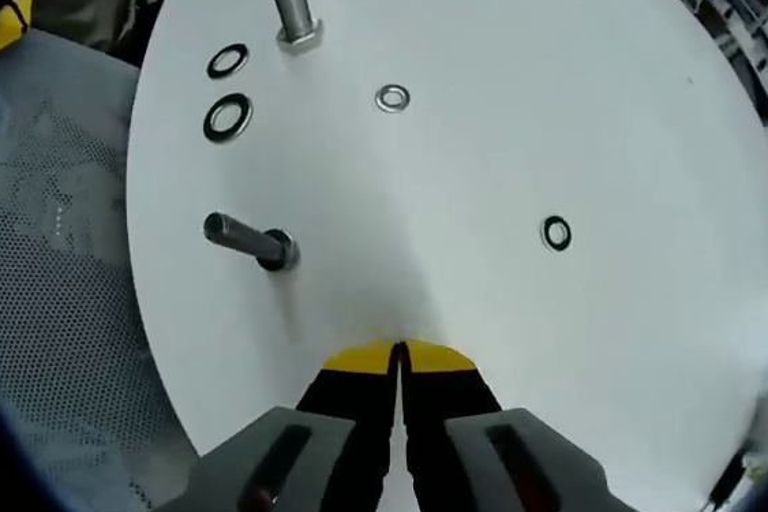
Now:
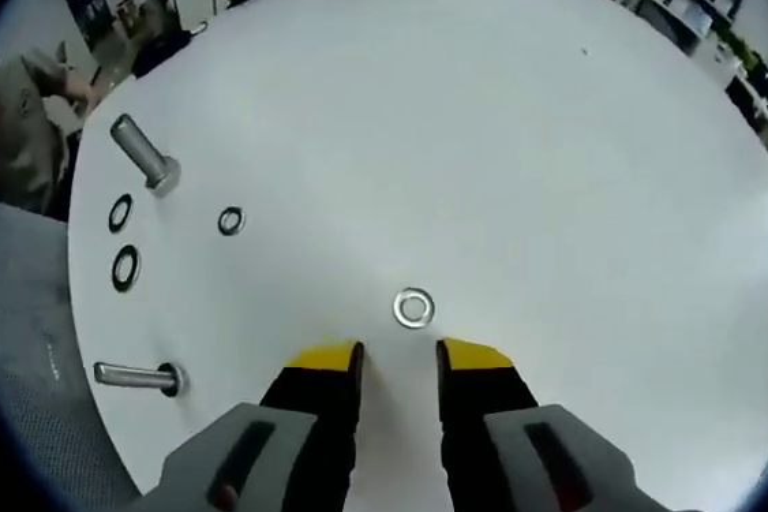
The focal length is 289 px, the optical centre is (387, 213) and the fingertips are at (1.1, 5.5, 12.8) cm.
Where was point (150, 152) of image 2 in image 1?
[301, 4]
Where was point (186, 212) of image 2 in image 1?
[328, 77]
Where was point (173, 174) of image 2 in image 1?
[317, 34]
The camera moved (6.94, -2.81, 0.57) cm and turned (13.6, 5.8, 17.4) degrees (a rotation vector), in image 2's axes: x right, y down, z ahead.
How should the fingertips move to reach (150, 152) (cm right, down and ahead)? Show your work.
Match in image 1: (301, 4)
Lens distortion: too large to triangulate
Depth ≈ 14.9 cm
Right of the camera ≈ -16.7 cm
Down from the camera ≈ -4.3 cm
Offset = (right, down, depth) - fingertips = (-16.7, -4.3, 14.9) - (1.1, 5.5, 12.8) = (-17.8, -9.8, 2.1) cm
If I closed now, would that point be between the fingertips? no
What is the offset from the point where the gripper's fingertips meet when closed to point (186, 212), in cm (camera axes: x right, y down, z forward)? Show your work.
Match in image 1: (328, 77)
Lens distortion: too large to triangulate
Depth ≈ 16.7 cm
Right of the camera ≈ -14.1 cm
Down from the camera ≈ -0.1 cm
Offset = (right, down, depth) - fingertips = (-14.1, -0.1, 16.7) - (1.1, 5.5, 12.8) = (-15.2, -5.6, 3.9) cm
If I closed now, would that point be between the fingertips? no
